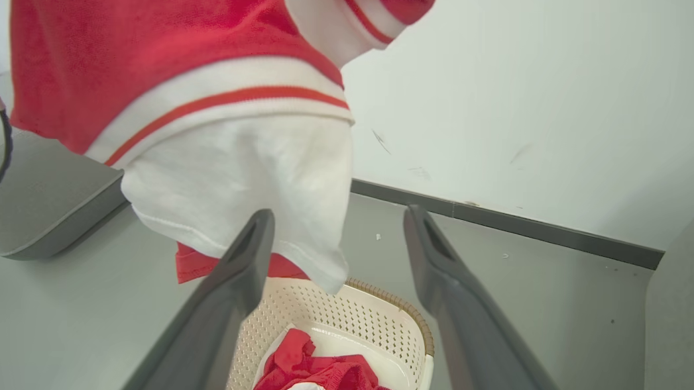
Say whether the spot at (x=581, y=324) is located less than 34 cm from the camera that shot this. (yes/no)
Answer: No
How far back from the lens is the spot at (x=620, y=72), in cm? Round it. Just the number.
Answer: 41
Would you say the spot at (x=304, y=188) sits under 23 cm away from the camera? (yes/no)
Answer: Yes
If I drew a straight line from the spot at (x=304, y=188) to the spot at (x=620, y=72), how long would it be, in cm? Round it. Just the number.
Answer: 47
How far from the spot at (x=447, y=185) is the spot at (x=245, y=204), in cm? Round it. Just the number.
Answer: 59
